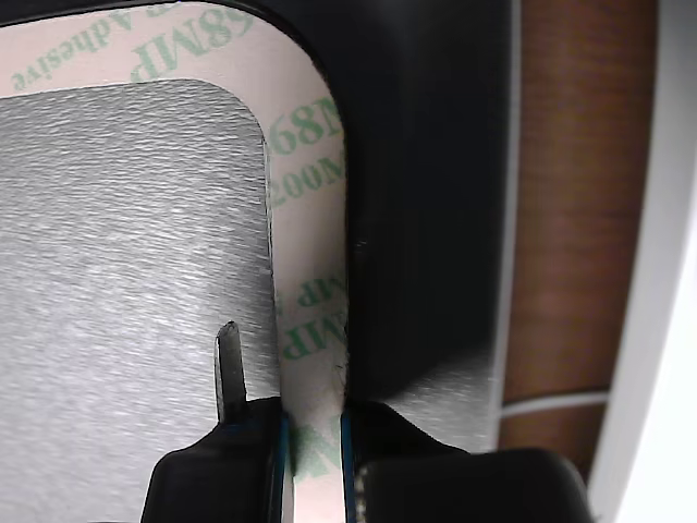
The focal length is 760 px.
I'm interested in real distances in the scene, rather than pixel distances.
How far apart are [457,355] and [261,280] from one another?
3.6 centimetres

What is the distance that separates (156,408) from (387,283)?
50mm

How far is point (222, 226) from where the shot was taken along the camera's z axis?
11.6cm

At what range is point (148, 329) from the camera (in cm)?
12.5

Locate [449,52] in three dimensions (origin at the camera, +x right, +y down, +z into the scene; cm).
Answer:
(1.3, -3.3, 10.4)

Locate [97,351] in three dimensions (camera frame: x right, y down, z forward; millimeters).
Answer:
(-47, 13, 127)

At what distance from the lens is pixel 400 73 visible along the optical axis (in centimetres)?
10.5

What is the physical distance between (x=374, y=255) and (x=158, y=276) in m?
0.04

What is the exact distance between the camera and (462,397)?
0.436ft

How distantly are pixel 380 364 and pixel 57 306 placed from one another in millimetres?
58

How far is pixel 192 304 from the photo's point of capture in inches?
4.83

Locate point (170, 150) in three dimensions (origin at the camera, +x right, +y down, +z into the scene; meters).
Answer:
(-0.029, -0.019, 0.110)

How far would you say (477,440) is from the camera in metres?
0.14

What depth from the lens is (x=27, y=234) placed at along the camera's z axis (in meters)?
0.12

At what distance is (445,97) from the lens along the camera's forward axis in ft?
0.35

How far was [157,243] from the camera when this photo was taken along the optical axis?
0.12 meters
